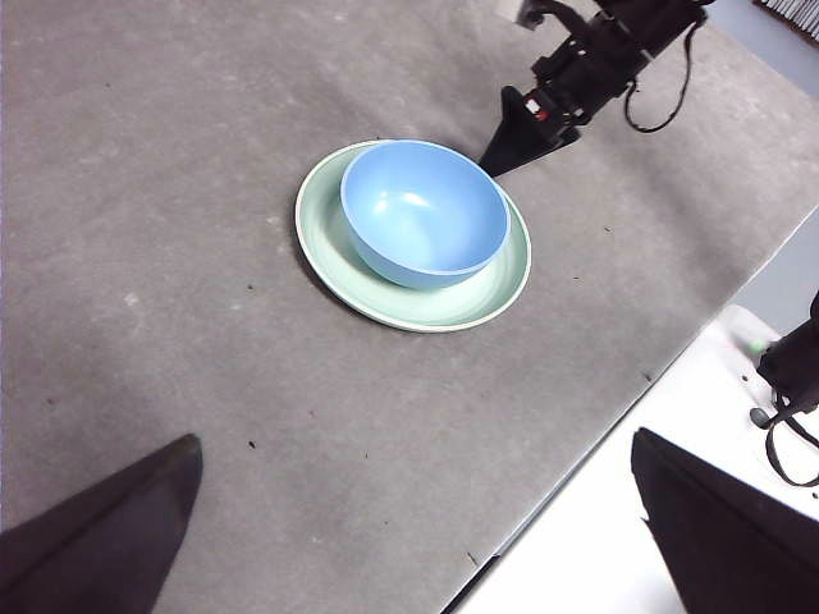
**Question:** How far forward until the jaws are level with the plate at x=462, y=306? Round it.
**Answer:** 34 centimeters.

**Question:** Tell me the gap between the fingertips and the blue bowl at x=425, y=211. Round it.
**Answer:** 41 centimeters.

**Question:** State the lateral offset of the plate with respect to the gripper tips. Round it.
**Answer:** Right 3 centimeters.

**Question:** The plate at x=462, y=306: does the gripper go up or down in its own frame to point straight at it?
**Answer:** Down.

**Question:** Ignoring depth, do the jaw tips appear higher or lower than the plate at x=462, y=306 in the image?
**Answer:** Lower.

